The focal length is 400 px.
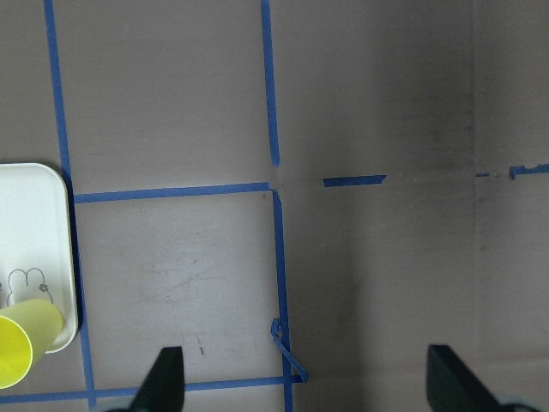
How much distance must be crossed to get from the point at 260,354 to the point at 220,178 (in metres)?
0.220

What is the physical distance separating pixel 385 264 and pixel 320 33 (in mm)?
279

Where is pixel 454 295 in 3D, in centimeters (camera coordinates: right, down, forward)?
(21.5, 11.0, 48.4)

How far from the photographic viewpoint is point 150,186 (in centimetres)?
46.0

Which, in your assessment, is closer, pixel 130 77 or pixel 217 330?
pixel 130 77

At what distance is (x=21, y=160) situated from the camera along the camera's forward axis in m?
0.452

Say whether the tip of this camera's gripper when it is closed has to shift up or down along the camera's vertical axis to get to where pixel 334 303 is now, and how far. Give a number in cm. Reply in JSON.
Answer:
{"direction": "down", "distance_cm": 6.0}

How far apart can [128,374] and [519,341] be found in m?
0.484

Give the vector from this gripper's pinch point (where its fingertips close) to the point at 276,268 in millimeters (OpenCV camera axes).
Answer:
(-14, 16, 313)

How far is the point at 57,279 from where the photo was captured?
462 mm

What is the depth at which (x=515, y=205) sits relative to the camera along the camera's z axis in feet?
1.563

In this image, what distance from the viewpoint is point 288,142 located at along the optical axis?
46.0cm

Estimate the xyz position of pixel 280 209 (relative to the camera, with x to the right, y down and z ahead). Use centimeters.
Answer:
(0.3, 0.5, 46.7)

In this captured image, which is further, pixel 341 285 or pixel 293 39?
pixel 341 285

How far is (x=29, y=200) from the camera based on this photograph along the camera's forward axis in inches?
17.83

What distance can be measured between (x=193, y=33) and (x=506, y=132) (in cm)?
38.1

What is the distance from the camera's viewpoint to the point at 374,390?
493mm

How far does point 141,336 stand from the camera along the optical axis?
476 millimetres

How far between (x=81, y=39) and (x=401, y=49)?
36.2cm

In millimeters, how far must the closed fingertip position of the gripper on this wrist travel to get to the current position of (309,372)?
360

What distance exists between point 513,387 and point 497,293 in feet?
0.415

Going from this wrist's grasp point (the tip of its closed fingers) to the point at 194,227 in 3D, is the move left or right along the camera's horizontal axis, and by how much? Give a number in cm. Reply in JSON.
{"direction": "left", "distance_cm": 11.0}

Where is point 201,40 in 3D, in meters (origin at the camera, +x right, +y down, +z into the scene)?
(-0.086, -0.185, 0.446)

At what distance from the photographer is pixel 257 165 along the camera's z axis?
1.514 ft

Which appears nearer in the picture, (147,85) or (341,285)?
(147,85)
